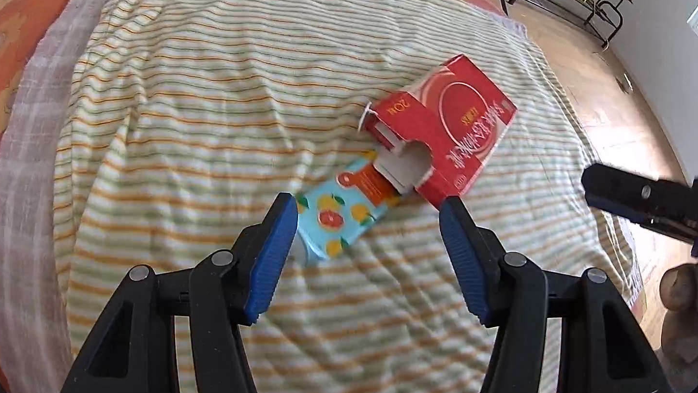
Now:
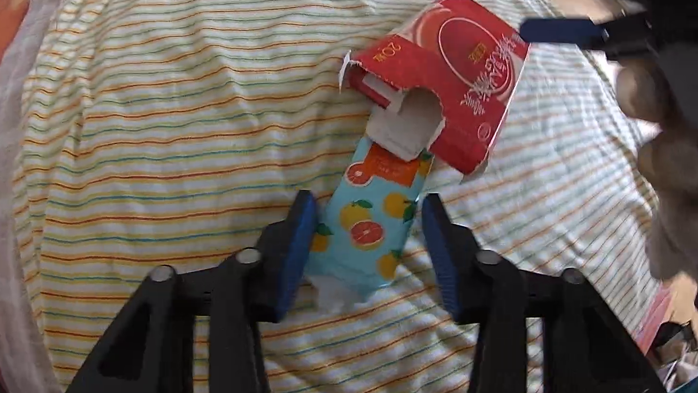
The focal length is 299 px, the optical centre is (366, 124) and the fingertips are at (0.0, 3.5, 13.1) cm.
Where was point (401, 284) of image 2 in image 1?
[383, 283]
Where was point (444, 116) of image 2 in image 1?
[432, 166]
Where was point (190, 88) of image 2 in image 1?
[237, 108]
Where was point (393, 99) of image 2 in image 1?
[397, 145]
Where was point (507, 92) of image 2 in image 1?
[485, 152]
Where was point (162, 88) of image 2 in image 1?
[213, 103]
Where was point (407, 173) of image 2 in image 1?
[380, 198]
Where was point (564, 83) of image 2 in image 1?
[544, 144]
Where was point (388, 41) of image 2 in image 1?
[400, 98]
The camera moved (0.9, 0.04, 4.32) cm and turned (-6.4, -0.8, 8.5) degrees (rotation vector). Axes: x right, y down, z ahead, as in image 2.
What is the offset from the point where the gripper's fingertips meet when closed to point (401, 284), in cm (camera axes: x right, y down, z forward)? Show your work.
Match in image 1: (383, 283)
Lens distortion: significant, but it mostly cancels in the depth
Without the rotation = (383, 283) rotated by (6.4, 0.8, -8.5) degrees = (406, 238)
Shift in y = 238 - 284 = -46 px
Pixels from centre = 238 - 124 = 114 px
Depth = (focal length * move down - pixels from centre * move ahead) / shift = (299 * 0.04 - 114 * 4.32) / (-46) = (11.96 - 492.48) / (-46) = -480.52 / (-46) = 10.4 cm
Right of the camera ~ 1.3 cm
Down from the camera ~ 6.2 cm
From the fingertips = (right, down, depth) - fingertips = (1.3, 6.2, 10.4) - (0.0, 3.5, 13.1) = (1.3, 2.7, -2.7) cm
Between the fingers? no
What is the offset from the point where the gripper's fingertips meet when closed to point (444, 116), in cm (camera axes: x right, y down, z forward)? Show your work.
Match in image 1: (432, 166)
Lens distortion: small
Without the rotation = (432, 166) rotated by (6.4, 0.8, -8.5) degrees = (439, 122)
Shift in y = 122 - 116 = 6 px, too small to triangulate
Estimated depth ~ 13.3 cm
Right of the camera = (x - centre x) * depth / focal length = (444 - 366) * 13.3 / 299 = 3.5 cm
Down from the camera = (y - centre y) * depth / focal length = (116 - 124) * 13.3 / 299 = -0.4 cm
From the fingertips = (right, down, depth) - fingertips = (3.5, -0.4, 13.3) - (0.0, 3.5, 13.1) = (3.5, -3.9, 0.2) cm
Between the fingers? no
